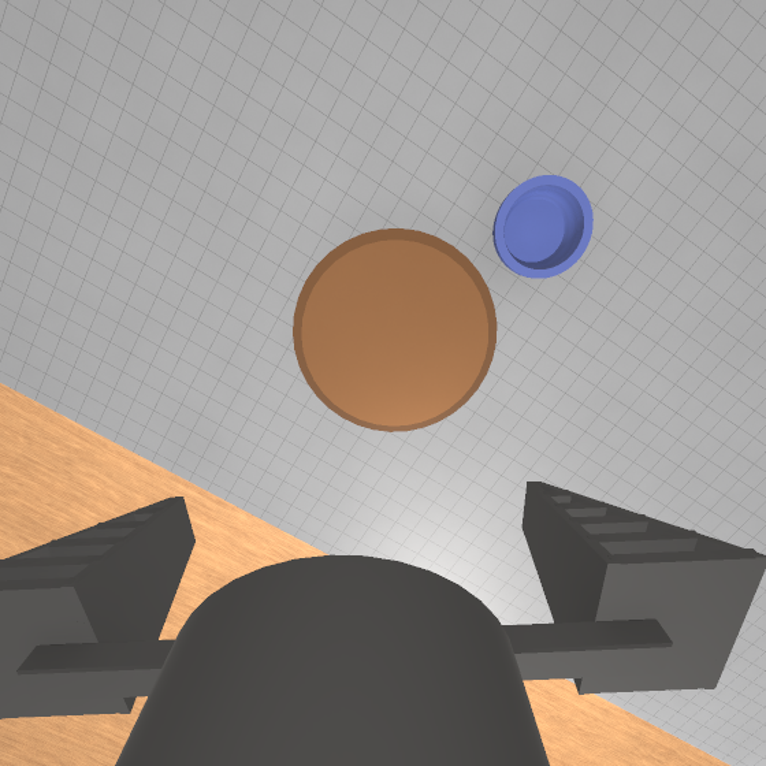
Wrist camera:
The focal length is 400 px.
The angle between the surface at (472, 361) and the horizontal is 0 degrees.
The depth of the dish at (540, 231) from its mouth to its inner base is 1.5 centimeters.
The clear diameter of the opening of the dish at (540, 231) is 4.3 centimeters.
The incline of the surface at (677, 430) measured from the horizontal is 0 degrees.
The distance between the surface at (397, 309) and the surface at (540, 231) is 13.9 centimeters.
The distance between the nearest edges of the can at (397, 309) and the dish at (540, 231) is 3.0 centimeters.
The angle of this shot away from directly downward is 15 degrees.
